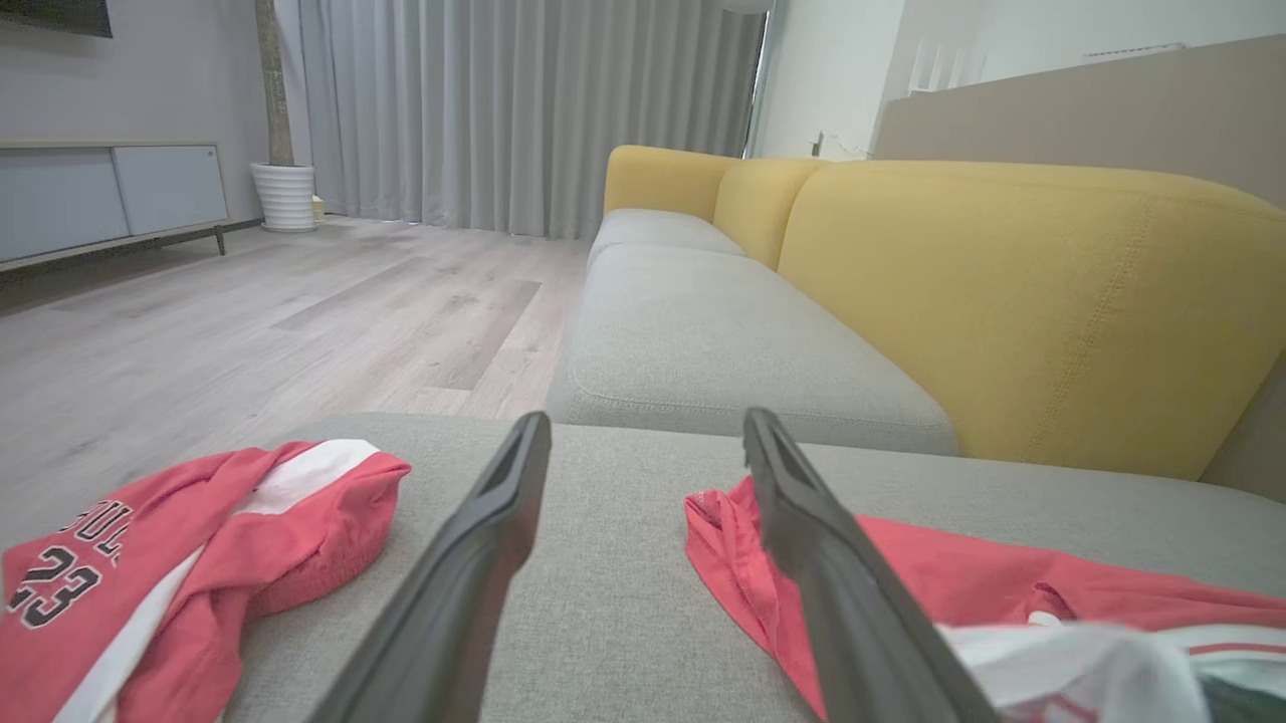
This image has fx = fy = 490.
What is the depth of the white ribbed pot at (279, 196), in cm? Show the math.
Real span: about 28.4 cm
Opposite edges: (259, 198), (311, 195)
Apparent span = sqrt((311 - 259)^2 + (198 - 195)^2) = 52 px
Distance = focal length * real span / apparent span = 490 * 28.4 / 52 = 267.6 cm
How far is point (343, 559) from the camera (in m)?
0.256
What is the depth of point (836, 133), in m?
1.981
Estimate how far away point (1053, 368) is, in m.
0.589
